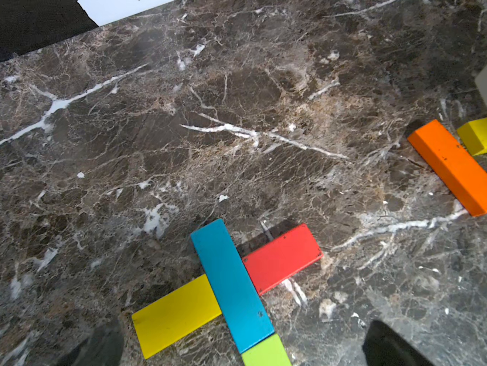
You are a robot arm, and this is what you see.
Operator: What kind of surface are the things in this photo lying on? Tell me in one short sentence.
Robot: They are lying on a dark brown, marble-look surface with white veins.
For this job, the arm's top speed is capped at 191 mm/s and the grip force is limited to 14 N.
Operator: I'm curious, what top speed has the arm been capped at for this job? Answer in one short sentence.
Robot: The arm's top speed is capped at 191 mm/s.
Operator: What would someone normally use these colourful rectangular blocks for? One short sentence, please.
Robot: They are normally used for stacking and building things in play.
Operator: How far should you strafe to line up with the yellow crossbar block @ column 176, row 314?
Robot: 4.6 cm to the left, roughly.
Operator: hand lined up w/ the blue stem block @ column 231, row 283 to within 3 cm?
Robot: No
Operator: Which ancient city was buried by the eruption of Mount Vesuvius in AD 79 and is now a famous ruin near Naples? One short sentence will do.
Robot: The city was Pompeii.
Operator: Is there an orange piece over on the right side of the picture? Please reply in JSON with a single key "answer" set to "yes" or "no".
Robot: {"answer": "yes"}
